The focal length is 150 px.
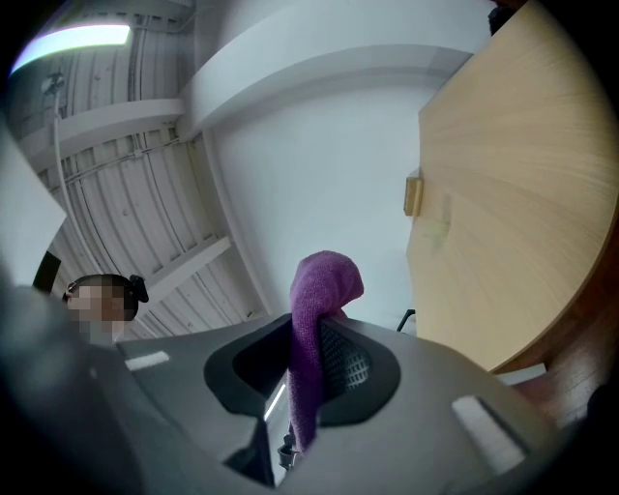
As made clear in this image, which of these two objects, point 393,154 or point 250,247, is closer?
point 393,154

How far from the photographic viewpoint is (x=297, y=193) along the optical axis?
116.0cm

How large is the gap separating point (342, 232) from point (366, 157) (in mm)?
590

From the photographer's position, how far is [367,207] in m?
0.99

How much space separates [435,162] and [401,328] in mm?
1336

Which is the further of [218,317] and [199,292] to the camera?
[218,317]

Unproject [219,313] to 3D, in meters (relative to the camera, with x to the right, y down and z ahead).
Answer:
(-1.324, 1.052, 1.856)

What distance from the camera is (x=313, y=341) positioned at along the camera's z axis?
0.294ft

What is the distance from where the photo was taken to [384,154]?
767mm

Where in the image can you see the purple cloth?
(324, 281)

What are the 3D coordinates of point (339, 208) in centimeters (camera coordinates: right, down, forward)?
(24.2, -26.5, 108.0)

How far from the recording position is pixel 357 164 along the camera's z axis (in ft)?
2.86

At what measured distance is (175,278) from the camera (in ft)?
3.68

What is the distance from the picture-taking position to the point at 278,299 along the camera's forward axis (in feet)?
7.24

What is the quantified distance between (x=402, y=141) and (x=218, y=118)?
147.9 centimetres

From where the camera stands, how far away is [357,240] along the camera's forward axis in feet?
3.80

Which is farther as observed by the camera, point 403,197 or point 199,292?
point 199,292

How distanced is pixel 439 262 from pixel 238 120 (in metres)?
1.70
